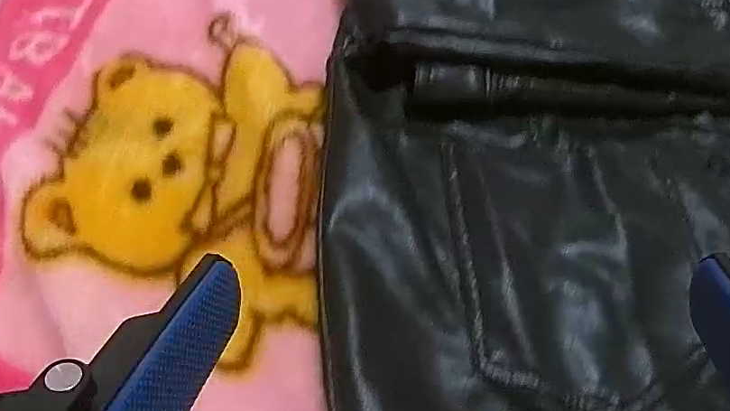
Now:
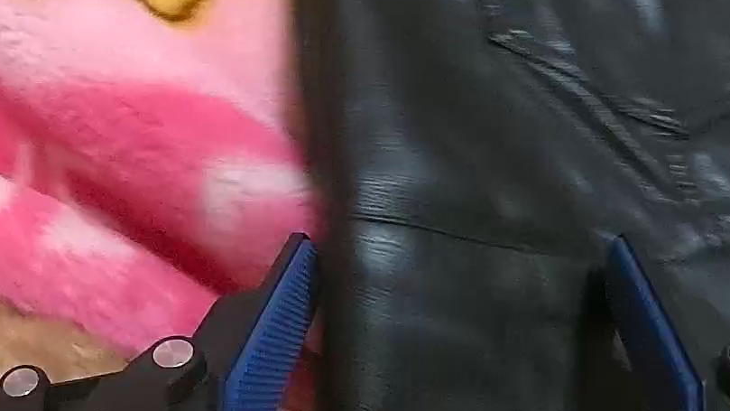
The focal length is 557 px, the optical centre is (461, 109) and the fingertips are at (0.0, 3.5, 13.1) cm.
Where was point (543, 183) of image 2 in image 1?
out of view
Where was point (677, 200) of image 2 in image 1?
out of view
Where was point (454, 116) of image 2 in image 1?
out of view
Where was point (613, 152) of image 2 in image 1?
out of view
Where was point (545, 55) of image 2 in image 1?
[515, 374]
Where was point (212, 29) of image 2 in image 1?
[266, 375]
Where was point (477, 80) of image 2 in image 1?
out of view
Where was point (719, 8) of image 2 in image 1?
[694, 253]
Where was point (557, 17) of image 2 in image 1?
[527, 332]
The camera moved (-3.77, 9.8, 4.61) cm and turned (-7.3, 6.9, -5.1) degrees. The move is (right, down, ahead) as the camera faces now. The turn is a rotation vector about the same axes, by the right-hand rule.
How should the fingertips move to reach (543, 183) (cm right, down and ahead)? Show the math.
Same point in image 1: out of view, so can't triangulate
Estimated depth ≈ 13.7 cm
Right of the camera = (x - centre x) · depth / focal length = (543 - 461) · 13.7 / 557 = 2.0 cm
Down from the camera = (y - centre y) · depth / focal length = (183 - 109) · 13.7 / 557 = 1.8 cm
Offset = (right, down, depth) - fingertips = (2.0, 1.8, 13.7) - (0.0, 3.5, 13.1) = (2.0, -1.7, 0.6) cm
Between the fingers? maybe
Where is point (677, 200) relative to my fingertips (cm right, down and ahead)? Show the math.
Same point in image 1: out of view, so can't triangulate
Estimated depth ≈ 15.3 cm
Right of the camera ≈ 6.3 cm
Down from the camera ≈ 2.7 cm
Offset = (right, down, depth) - fingertips = (6.3, 2.7, 15.3) - (0.0, 3.5, 13.1) = (6.3, -0.8, 2.2) cm
Between the fingers? no
